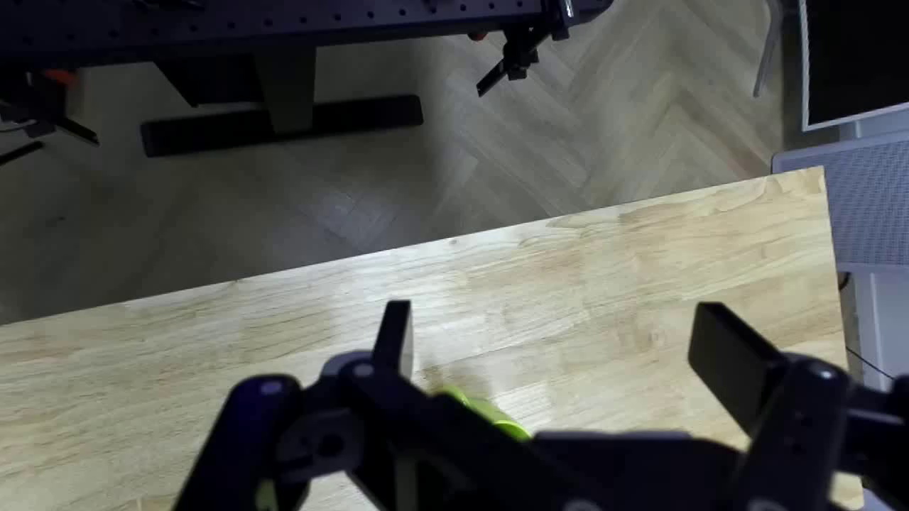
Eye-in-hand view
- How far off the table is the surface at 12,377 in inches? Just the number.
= 0.0
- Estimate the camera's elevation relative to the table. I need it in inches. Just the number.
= 22.3
